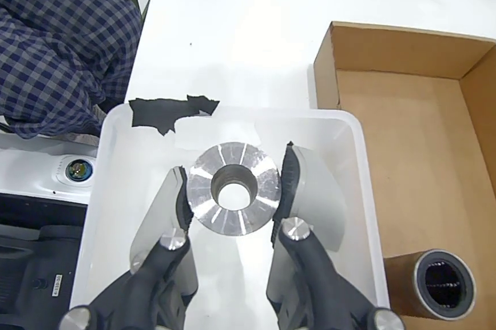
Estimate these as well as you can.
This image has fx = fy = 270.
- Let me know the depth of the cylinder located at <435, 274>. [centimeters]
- Roughly 20.9 centimeters.
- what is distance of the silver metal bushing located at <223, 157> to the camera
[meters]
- Roughly 0.118 meters.
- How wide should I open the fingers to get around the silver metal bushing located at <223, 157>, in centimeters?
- Roughly 3.9 centimeters.
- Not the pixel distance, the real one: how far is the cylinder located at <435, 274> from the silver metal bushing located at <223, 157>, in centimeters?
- Roughly 20.6 centimeters.
